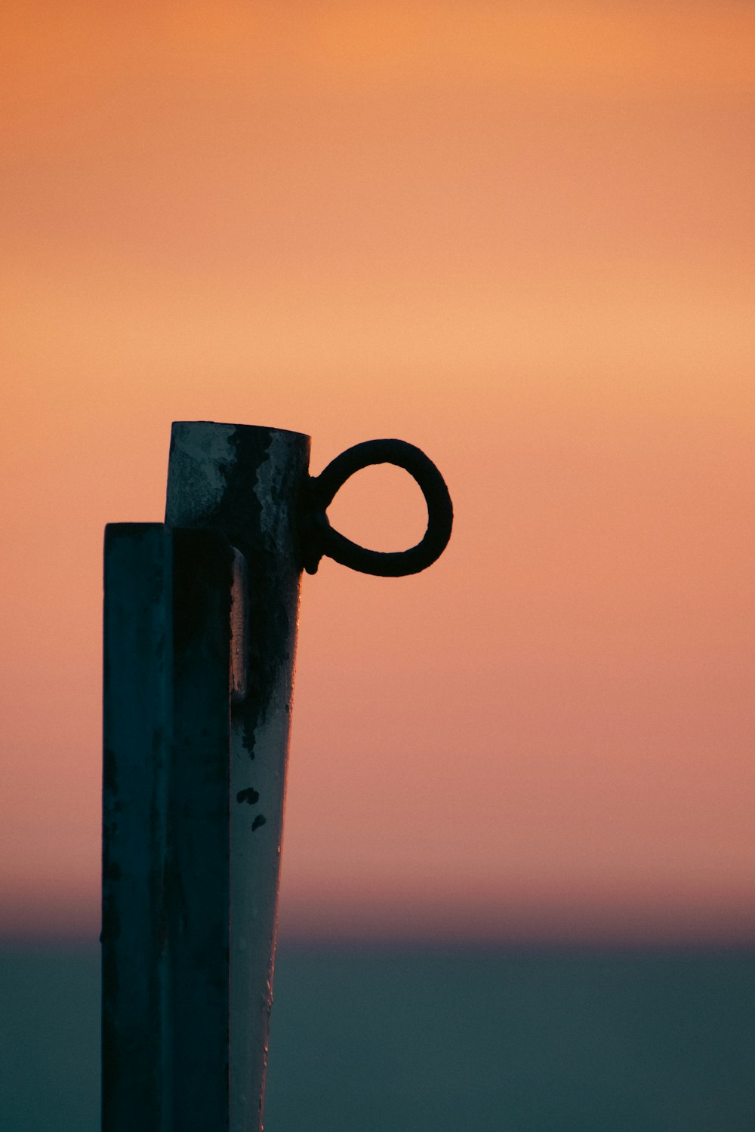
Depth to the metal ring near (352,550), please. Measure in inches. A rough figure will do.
32 in

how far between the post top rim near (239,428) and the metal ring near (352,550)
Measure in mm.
74 mm

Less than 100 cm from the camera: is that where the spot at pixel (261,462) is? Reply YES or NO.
YES

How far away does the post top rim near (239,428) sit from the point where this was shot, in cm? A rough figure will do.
77 cm

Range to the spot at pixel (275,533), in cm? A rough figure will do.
78 cm

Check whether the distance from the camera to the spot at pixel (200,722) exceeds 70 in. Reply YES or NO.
NO

